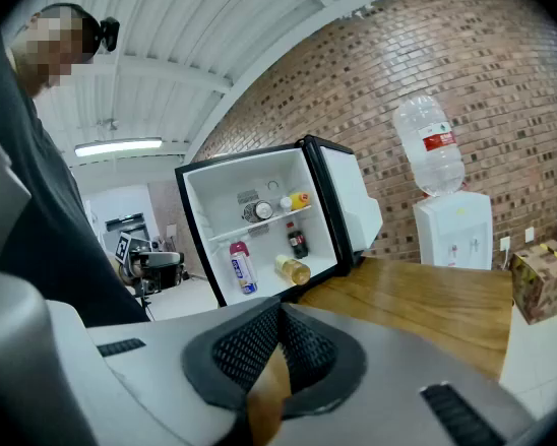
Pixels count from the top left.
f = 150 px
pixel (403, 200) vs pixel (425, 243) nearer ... Pixel (425, 243)
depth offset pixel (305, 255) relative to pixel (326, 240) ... 13.1 centimeters
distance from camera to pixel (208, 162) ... 42.2 centimeters
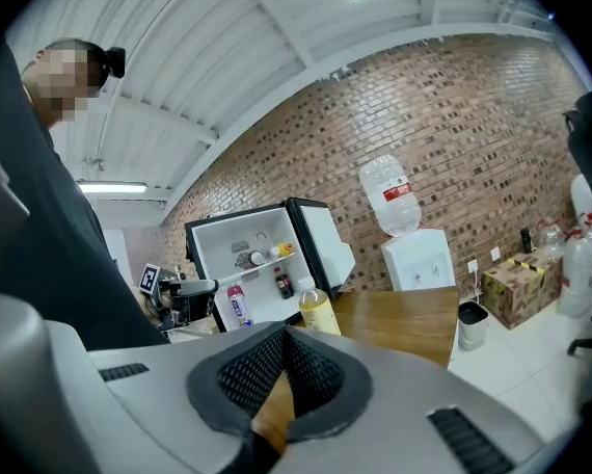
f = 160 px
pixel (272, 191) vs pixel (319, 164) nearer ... Pixel (319, 164)
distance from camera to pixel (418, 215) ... 73.5 centimeters
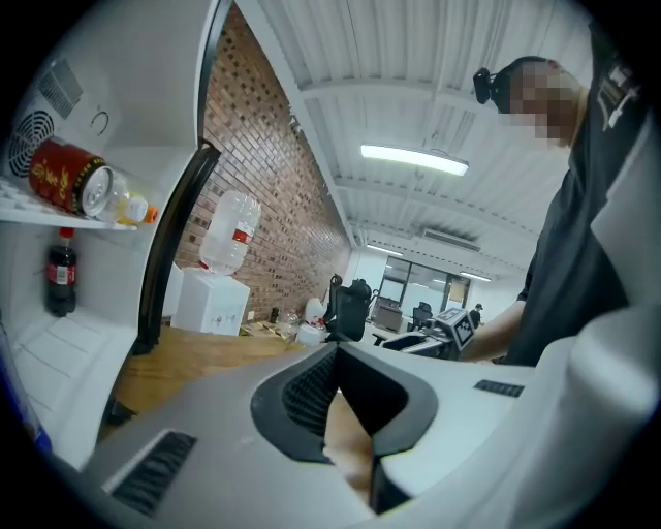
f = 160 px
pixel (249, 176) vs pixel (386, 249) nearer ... Pixel (249, 176)
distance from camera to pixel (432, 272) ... 430.4 centimeters
